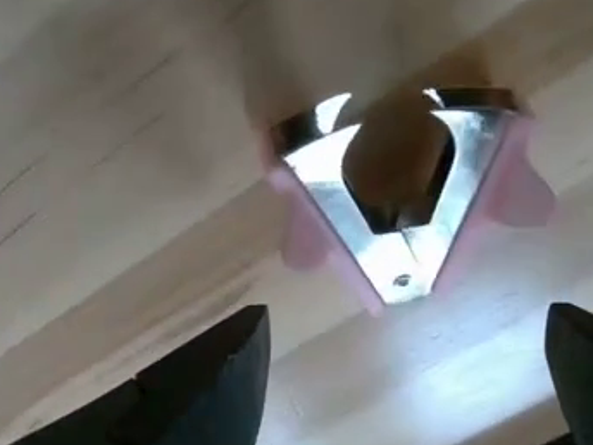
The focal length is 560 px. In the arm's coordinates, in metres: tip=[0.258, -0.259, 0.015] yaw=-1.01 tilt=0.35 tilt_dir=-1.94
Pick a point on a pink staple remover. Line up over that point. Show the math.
Pink staple remover: pixel (395, 194)
Where the gripper would land: (401, 290)
Gap right in the picture ≈ 0.001 m
Gap up in the picture ≈ 0.017 m
Picture right, in the arm's axes = (cos(yaw), sin(yaw)) = (cos(-1.01), sin(-1.01)) = (0.532, -0.847)
Picture up, in the arm's axes = (-sin(yaw), cos(yaw)) = (0.847, 0.532)
Move = gap right × picture right + gap up × picture up = 0.001 × (0.532, -0.847) + 0.017 × (0.847, 0.532) = (0.015, 0.008) m
Goal = tip + move = (0.258, -0.259) + (0.015, 0.008) = (0.273, -0.251) m
Distance to move = √(0.015² + 0.008²) = 0.017 m
Lined up before moving (within 0.02 m)? 0.017 < 0.02, so yes
